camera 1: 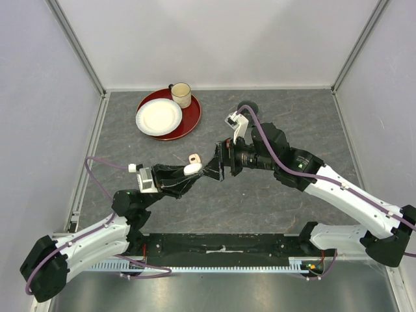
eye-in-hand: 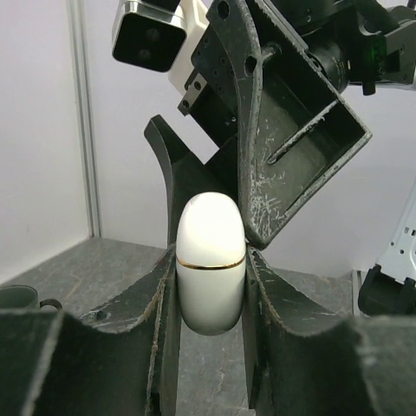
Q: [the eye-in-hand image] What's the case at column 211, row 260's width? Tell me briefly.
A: Just about 0.9 inches.
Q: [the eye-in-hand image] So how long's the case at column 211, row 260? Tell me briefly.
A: Roughly 1.9 inches at its longest.
